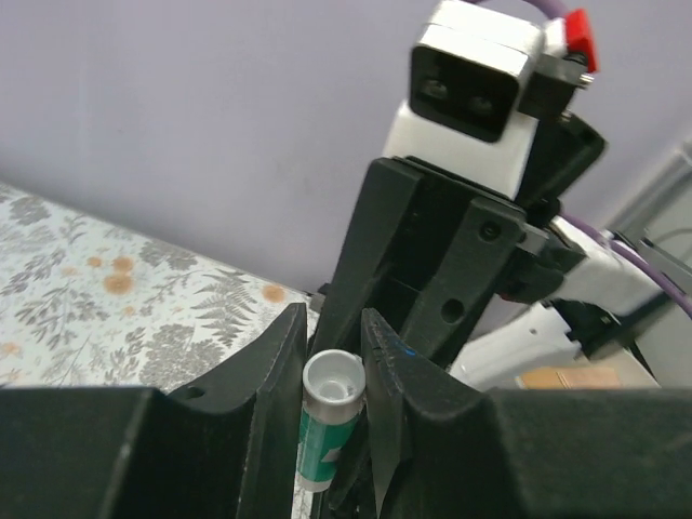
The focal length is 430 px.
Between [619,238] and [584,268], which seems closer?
[584,268]

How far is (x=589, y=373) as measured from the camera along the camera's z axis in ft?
2.782

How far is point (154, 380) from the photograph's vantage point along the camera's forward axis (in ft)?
1.776

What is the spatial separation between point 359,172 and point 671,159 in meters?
0.423

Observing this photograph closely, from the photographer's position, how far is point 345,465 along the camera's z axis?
0.146 metres

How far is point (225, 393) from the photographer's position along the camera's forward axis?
7.3cm

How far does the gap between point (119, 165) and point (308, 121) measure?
320mm

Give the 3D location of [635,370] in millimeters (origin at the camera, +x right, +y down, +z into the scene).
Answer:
(603, 216, 848)

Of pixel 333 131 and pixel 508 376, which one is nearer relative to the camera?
pixel 508 376

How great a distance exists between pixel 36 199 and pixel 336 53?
1.750 feet

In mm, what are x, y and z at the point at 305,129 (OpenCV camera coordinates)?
(-45, -190, 601)

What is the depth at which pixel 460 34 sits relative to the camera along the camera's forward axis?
0.143 m

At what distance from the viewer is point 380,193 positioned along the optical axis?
16.8 cm

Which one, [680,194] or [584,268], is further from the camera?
[680,194]

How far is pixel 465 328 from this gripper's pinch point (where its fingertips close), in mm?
54

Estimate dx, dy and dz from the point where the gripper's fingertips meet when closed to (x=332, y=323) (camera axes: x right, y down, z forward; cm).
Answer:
(-0.1, 0.5, 1.5)

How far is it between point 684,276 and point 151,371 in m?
0.760

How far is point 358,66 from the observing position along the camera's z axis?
0.540m

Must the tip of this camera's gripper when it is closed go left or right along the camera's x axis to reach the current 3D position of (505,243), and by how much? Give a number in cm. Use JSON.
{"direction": "right", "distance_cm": 6.3}

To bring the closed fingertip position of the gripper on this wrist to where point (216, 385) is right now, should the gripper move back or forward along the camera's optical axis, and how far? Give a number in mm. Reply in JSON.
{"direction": "back", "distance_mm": 72}

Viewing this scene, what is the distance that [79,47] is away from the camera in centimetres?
56.6

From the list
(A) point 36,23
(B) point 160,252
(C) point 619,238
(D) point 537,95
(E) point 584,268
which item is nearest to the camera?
(D) point 537,95

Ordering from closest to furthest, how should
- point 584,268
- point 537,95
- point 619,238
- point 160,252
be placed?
point 537,95 < point 584,268 < point 619,238 < point 160,252

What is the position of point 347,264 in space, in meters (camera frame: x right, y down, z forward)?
(0.004, 0.000, 0.171)

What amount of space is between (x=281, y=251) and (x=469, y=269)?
59.6 cm

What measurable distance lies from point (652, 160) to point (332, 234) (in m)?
0.471

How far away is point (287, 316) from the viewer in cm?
12.8
